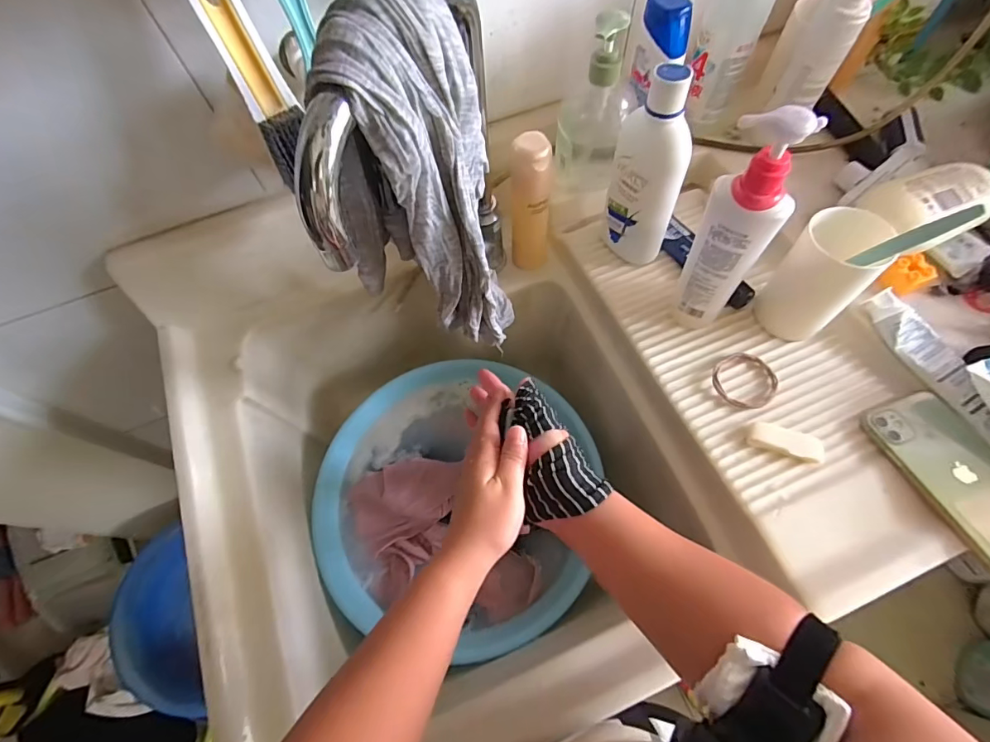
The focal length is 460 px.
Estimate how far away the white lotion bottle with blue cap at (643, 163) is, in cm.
45.3
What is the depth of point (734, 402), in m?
0.45
